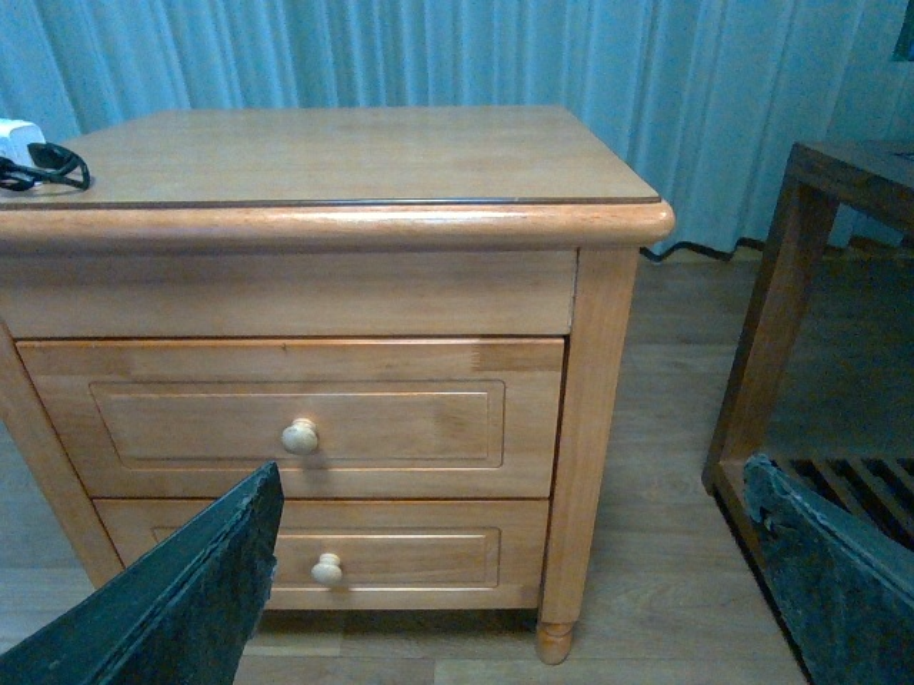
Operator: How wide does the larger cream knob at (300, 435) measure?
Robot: 2.4 cm
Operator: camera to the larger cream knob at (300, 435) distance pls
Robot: 39.8 cm
